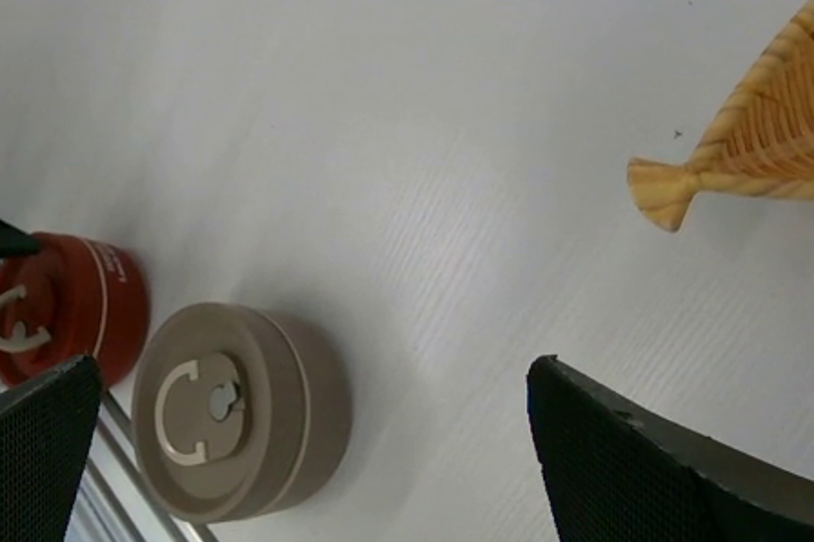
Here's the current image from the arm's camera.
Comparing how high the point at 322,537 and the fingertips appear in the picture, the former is lower.
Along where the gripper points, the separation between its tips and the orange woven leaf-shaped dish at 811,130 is 12.4 centimetres.
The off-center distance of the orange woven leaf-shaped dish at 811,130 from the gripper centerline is 18.1 centimetres right.
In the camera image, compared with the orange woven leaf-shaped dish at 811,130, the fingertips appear lower.
